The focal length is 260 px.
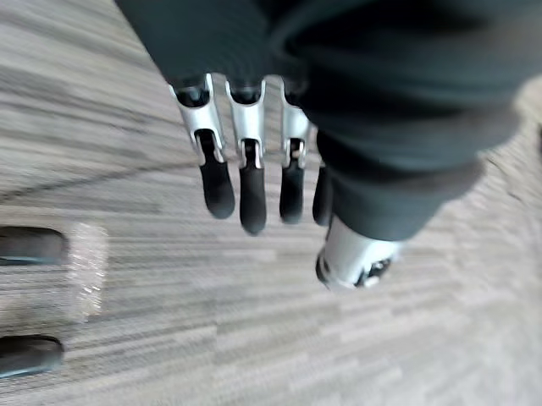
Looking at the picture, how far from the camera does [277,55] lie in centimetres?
5.7

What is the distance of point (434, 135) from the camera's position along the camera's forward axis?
64mm

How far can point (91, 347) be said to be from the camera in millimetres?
493

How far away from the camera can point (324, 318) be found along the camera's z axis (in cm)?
85.7

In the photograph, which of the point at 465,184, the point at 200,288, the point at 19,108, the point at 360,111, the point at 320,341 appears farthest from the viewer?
the point at 320,341

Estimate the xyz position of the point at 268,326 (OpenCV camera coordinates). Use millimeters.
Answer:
(-29, 335, 727)

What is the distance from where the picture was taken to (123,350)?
52.3 centimetres

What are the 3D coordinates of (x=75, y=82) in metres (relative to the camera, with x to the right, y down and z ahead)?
(-0.389, -0.243, 0.491)

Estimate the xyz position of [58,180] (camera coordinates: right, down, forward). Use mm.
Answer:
(-407, -53, 474)

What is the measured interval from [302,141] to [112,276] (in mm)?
555

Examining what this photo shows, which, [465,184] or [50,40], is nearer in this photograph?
[465,184]

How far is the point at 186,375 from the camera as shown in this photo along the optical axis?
591 millimetres

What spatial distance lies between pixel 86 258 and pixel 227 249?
293 mm

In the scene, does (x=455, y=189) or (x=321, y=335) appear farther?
(x=321, y=335)

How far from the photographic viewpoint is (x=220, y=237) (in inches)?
25.88

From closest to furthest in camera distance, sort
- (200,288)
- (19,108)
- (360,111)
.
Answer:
(360,111)
(19,108)
(200,288)

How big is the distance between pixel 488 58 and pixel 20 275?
0.64 metres

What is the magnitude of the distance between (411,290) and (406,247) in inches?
8.13

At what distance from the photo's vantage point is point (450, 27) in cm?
4.9

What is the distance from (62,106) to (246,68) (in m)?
0.60

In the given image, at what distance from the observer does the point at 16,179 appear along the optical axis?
439 mm

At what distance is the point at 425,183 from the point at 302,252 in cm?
74.9

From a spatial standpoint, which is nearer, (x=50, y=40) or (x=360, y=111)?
(x=360, y=111)
